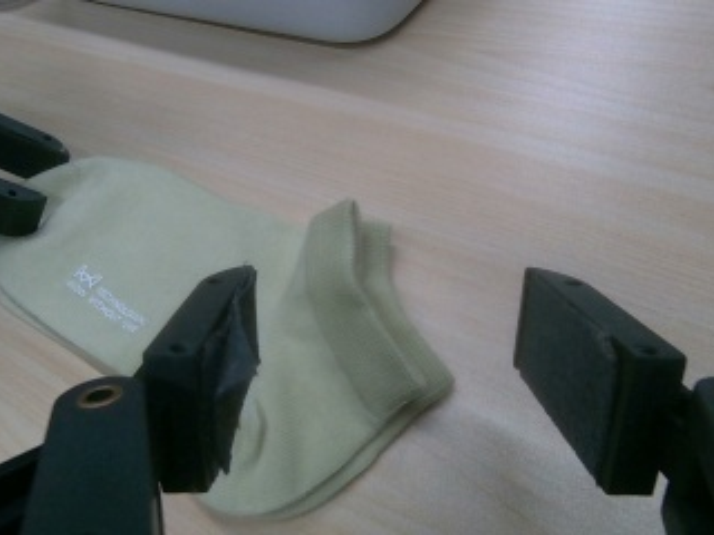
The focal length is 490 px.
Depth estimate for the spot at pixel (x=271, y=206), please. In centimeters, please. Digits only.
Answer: 19.6
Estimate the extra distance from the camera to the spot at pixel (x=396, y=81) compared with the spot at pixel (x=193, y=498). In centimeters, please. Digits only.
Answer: 9.4
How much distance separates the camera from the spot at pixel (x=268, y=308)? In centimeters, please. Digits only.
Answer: 16.7
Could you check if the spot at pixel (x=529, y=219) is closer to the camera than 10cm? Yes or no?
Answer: No
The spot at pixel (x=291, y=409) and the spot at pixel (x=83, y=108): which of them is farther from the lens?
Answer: spot at pixel (x=83, y=108)
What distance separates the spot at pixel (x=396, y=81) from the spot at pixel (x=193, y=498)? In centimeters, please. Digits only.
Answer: 19.1
